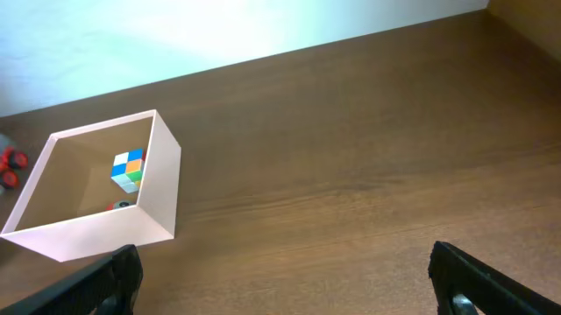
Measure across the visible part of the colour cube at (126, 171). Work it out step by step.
Real span ≈ 6.8 cm
Edge pixels: (124, 190), (130, 151)
Apparent span = √((130 − 124)² + (190 − 151)²) = 39 px
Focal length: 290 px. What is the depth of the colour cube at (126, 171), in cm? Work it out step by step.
Depth = focal length × real span / apparent span = 290 × 6.8 / 39 = 50.6 cm
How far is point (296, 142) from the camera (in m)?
0.513
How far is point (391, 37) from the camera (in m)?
0.673
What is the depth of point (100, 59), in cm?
65.8
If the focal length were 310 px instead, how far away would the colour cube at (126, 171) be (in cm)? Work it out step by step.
Depth = focal length × real span / apparent span = 310 × 6.8 / 39 = 54.1 cm
